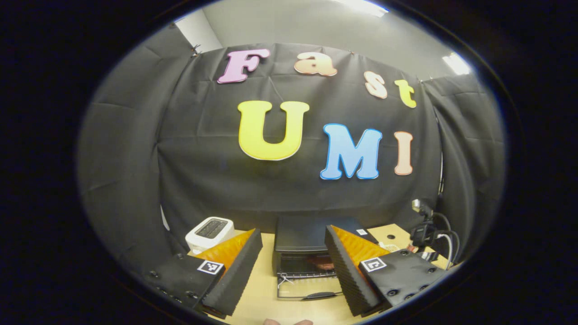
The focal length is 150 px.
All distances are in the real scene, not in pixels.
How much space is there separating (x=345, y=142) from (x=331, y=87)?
0.361 metres

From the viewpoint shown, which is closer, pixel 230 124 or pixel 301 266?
pixel 301 266

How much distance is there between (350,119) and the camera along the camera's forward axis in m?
0.688

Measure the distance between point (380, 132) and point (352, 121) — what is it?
0.625ft

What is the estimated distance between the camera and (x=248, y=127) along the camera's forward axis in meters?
0.648

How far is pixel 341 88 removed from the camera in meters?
0.664

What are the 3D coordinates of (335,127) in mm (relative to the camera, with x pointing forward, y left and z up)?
(666, -227, 218)

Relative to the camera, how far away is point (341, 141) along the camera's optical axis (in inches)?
26.53

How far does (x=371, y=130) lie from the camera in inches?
26.91

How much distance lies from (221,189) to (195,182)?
0.154 metres

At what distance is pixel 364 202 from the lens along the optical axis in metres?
0.714

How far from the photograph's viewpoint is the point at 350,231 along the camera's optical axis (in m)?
0.441

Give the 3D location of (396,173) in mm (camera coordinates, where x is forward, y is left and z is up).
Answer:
(723, -669, -54)

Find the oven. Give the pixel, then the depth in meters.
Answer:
[311, 246], 0.366 meters

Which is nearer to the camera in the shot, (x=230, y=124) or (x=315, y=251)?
(x=315, y=251)

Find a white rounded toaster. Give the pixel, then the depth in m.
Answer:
[208,230], 0.426 m

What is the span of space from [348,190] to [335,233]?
628 millimetres

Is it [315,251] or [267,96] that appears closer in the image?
[315,251]

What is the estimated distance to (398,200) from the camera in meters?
0.740
